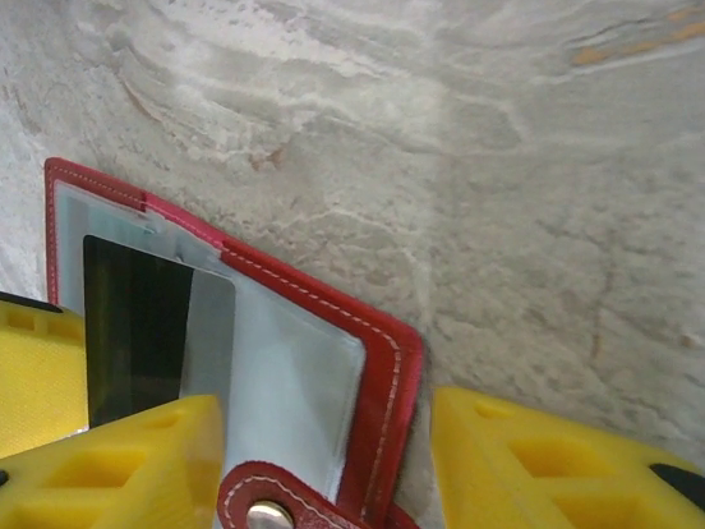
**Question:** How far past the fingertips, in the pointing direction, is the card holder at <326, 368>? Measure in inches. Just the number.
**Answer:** 0.6

